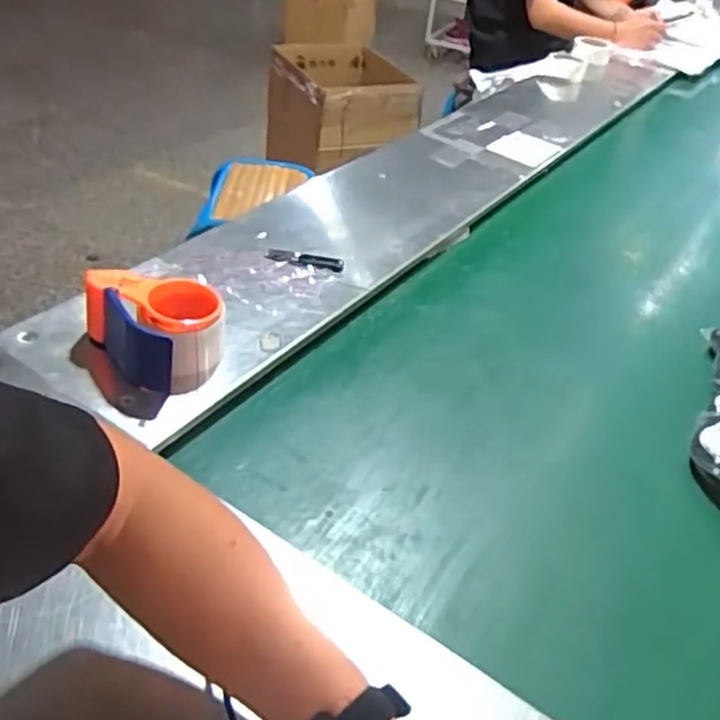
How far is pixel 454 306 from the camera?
3.208 ft

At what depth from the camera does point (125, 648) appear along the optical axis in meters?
0.53

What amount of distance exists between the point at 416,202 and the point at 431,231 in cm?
8.7

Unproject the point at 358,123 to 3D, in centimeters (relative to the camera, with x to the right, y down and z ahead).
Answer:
(-0.4, -68.2, 208.4)

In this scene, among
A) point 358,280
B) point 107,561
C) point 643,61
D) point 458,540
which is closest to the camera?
point 107,561

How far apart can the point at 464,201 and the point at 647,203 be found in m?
0.41

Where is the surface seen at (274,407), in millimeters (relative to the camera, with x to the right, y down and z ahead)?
(-92, 51, 778)

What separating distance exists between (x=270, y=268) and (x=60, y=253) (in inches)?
59.99

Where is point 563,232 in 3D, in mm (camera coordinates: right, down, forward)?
(336, -210, 1188)

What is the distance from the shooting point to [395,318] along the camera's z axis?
0.93 metres

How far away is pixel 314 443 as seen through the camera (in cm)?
75.1

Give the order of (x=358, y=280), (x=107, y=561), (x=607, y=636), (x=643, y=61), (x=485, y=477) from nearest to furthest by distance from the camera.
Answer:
(x=107, y=561), (x=607, y=636), (x=485, y=477), (x=358, y=280), (x=643, y=61)

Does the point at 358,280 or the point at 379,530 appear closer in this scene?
the point at 379,530

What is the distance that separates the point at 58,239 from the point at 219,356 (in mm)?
1719

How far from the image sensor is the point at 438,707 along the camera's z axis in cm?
52.8

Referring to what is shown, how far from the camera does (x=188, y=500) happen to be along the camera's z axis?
1.439ft

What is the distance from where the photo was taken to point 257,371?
31.24 inches

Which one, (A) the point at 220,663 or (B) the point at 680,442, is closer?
(A) the point at 220,663

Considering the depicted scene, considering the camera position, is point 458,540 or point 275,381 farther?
point 275,381

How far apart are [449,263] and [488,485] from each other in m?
0.42

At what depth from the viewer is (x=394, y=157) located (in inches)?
50.07

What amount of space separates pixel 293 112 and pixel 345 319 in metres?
1.40

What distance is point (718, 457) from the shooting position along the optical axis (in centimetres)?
74.4
